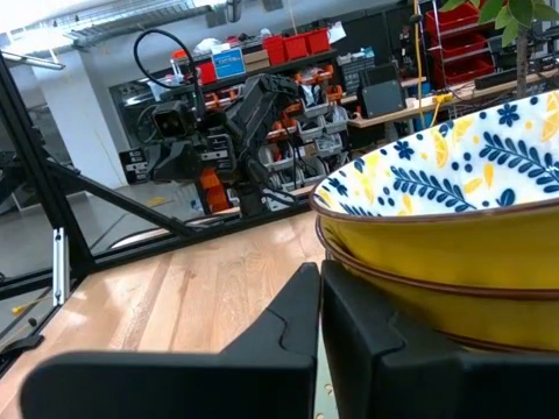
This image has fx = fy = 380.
### distance camera pixel (252, 62)
2.27 m

### distance camera pixel (423, 340)
0.06 m

### distance camera pixel (256, 333)
0.07 m

### distance camera pixel (66, 85)
4.74 m

### distance camera pixel (34, 29)
4.41 m

### distance camera pixel (71, 83)
4.75 m

### please estimate depth for pixel (242, 149)
0.72 m

### how far is it pixel (66, 85) to pixel (242, 149)
5.00 m

